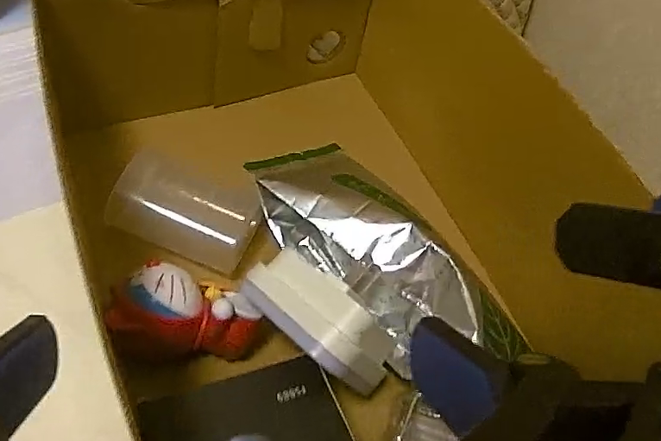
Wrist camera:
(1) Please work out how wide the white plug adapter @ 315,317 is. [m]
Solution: 0.031 m
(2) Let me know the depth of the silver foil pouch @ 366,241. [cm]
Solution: 30.6 cm
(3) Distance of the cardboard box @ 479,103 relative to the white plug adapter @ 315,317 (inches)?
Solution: 5.9 in
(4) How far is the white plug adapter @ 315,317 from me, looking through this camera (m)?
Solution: 0.251 m
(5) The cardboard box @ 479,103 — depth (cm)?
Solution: 32.0 cm
